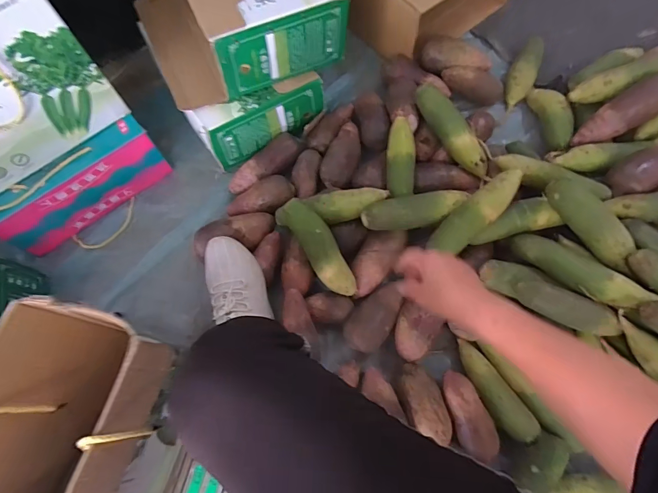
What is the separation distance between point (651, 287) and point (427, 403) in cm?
40.0

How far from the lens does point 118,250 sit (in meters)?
0.809

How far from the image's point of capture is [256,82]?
0.747 m

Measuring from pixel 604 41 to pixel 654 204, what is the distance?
0.530 m

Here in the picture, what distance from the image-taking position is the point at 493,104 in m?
0.903

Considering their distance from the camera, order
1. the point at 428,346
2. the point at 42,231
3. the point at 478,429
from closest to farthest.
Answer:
the point at 478,429 < the point at 428,346 < the point at 42,231

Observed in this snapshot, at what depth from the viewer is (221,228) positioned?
2.351 feet

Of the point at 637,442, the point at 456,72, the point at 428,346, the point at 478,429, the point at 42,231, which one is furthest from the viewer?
the point at 456,72

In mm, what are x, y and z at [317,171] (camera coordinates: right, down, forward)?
(-25, -160, 808)

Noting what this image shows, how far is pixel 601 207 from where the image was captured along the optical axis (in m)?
0.649

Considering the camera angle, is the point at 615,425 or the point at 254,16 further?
the point at 254,16

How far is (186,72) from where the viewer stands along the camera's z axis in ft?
2.647

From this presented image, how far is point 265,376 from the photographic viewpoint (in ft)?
1.050

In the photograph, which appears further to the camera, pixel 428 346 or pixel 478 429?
pixel 428 346

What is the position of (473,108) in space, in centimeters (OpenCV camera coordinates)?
(33.7, -32.3, 90.2)

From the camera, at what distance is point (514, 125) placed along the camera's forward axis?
0.896m

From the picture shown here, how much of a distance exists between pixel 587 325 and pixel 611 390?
0.389m

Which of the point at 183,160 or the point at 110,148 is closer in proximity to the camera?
the point at 110,148

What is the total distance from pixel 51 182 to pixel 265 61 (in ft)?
1.529

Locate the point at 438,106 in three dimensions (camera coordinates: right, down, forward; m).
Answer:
(0.214, -0.275, 0.755)

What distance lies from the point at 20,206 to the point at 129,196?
0.195 metres

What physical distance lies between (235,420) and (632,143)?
2.936 feet

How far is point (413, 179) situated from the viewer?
2.509 feet
